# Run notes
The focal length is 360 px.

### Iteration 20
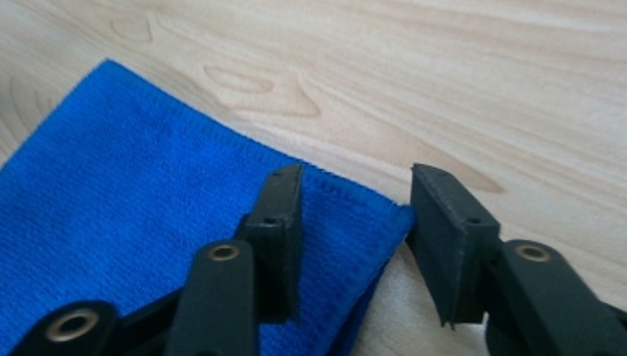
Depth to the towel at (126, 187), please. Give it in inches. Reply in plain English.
It's 4.7 inches away.
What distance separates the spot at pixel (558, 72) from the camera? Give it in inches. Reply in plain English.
It's 5.2 inches away.
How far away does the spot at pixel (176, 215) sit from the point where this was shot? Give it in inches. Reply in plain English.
Close to 4.4 inches.
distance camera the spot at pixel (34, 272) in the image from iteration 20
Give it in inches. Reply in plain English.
I'd estimate 4.3 inches.
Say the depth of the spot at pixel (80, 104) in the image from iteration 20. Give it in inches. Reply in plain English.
That's 5.2 inches.

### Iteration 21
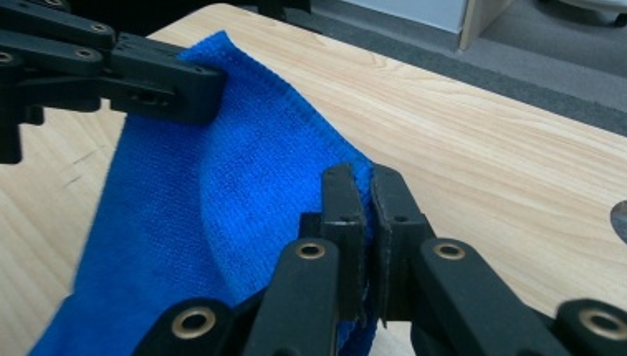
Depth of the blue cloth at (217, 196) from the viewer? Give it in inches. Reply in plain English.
I'd estimate 5.6 inches.
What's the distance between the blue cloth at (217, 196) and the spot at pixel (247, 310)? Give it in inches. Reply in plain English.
About 3.4 inches.
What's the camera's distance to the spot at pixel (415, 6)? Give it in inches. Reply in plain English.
54.9 inches.
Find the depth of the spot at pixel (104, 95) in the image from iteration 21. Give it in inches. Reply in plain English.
5.0 inches, roughly.
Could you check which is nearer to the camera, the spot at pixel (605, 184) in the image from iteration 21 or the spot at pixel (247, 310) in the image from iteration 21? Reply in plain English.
The spot at pixel (247, 310) in the image from iteration 21.
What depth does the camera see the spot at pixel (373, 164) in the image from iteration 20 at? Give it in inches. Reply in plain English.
Close to 5.1 inches.
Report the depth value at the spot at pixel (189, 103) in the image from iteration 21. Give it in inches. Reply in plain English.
I'd estimate 5.5 inches.
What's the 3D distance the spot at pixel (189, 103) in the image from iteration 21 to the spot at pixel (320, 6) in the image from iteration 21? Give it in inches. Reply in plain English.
Somewhere around 69.5 inches.
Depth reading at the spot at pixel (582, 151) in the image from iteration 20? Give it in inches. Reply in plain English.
4.6 inches from the camera.
